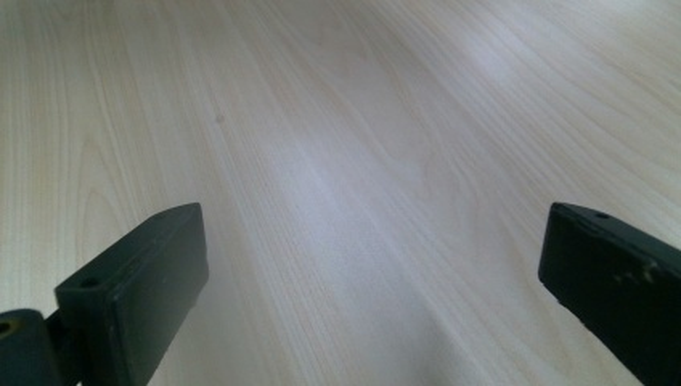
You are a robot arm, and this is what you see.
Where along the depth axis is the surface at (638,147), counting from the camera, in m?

0.200m

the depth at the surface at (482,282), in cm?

16.4cm

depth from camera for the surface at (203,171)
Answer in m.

0.200m

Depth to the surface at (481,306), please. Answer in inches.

6.2in

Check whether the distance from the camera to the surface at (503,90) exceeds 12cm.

yes

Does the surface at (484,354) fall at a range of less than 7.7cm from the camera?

no

